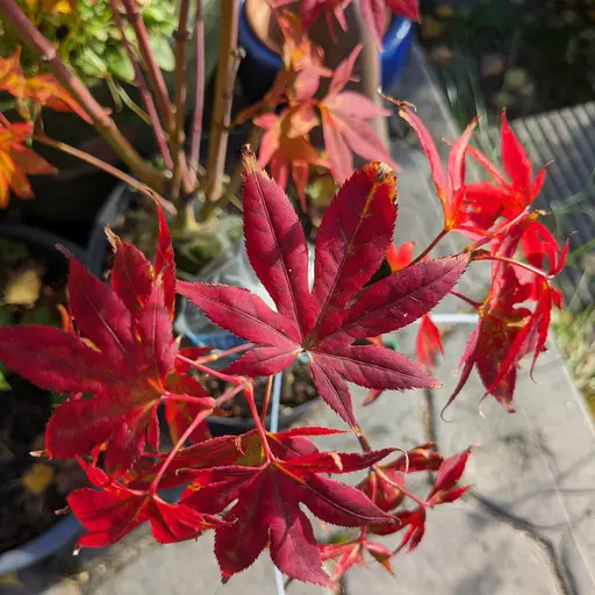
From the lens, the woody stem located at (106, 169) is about 61 centimeters away.
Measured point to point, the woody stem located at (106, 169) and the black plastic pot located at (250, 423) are 19 centimeters apart.
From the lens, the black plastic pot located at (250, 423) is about 65 centimeters away.
